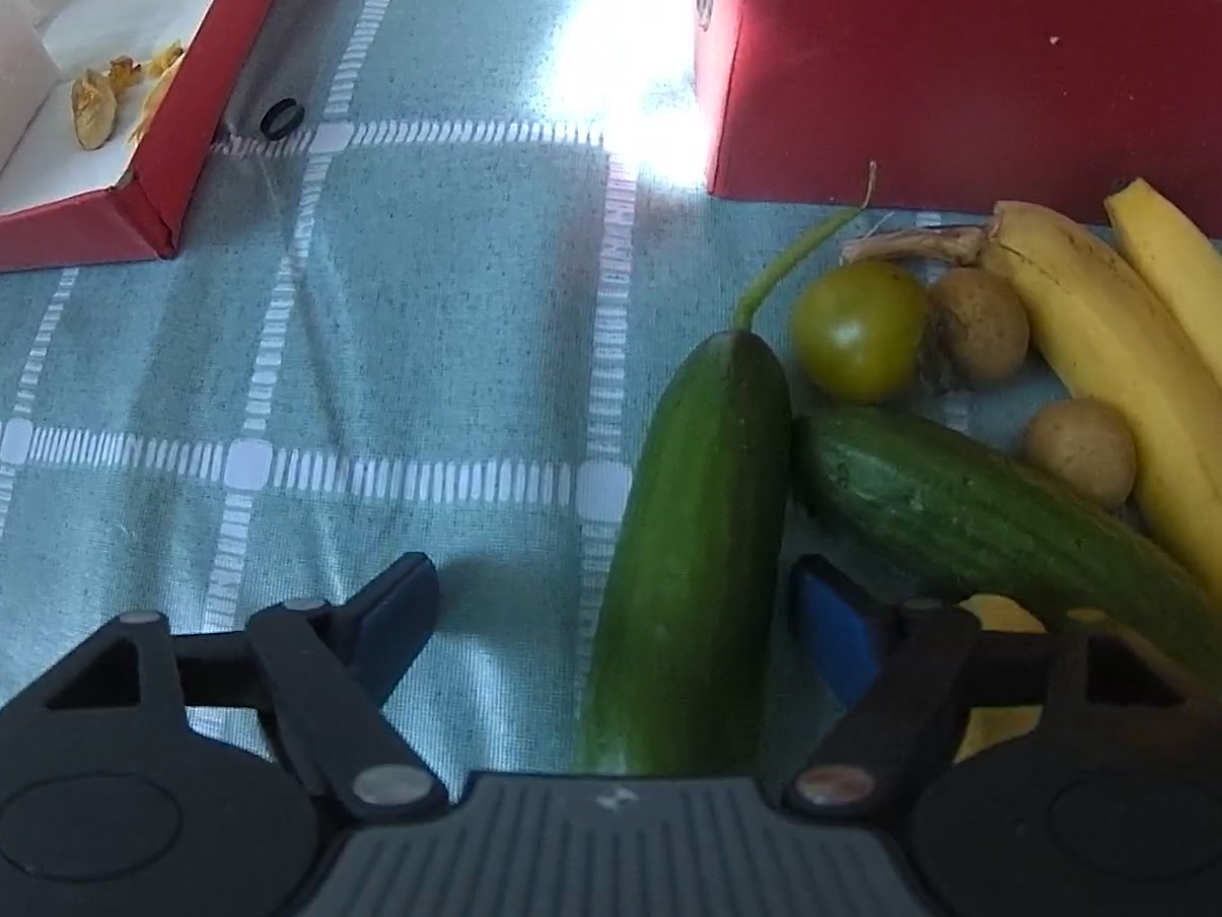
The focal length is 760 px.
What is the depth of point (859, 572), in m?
0.161
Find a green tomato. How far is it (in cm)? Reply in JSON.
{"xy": [856, 320], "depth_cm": 15.7}
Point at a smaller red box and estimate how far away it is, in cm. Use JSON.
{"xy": [130, 218], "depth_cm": 17.3}
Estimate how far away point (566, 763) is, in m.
0.145
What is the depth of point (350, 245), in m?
0.196
